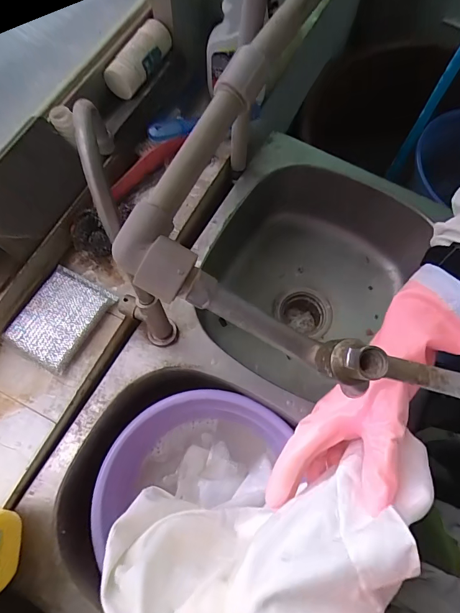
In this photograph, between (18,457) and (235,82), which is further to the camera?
(18,457)

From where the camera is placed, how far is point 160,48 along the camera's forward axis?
57.5 cm

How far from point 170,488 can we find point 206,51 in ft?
2.187

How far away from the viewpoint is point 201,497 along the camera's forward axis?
56.8cm

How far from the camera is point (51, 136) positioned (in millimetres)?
497

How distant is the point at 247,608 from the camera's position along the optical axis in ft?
0.797

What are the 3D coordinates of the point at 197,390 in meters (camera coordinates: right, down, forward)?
(-0.045, 0.118, 0.540)

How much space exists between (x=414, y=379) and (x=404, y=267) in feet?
1.877

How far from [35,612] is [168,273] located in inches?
17.36

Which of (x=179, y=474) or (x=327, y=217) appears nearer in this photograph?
(x=179, y=474)

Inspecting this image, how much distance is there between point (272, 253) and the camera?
29.53 inches

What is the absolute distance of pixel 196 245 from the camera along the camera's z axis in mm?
590

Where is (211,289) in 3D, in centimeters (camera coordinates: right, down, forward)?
(-1.2, -1.1, 24.4)

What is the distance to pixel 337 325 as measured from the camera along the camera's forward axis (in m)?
0.717

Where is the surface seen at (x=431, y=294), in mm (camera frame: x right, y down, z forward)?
(185, -11, 353)

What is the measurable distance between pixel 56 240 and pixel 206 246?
0.211 metres

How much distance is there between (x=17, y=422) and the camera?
0.476 meters

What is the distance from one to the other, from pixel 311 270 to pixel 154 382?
15.39 inches

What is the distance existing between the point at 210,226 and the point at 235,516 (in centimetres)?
40.3

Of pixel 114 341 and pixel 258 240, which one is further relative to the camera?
pixel 258 240

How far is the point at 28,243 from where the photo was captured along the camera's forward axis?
505mm

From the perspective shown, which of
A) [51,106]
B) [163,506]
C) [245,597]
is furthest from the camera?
[51,106]

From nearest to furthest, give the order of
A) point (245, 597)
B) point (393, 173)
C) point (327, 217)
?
point (245, 597) → point (327, 217) → point (393, 173)
